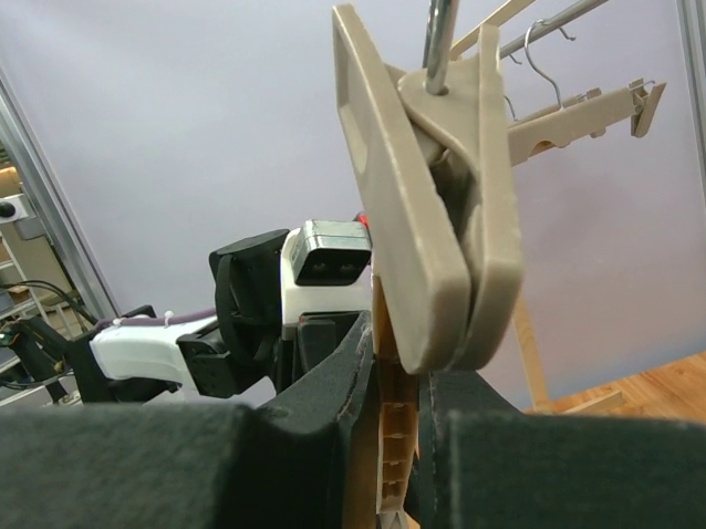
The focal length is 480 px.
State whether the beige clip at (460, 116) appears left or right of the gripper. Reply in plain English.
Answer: With respect to the fingers, the beige clip at (460, 116) is located on the right.
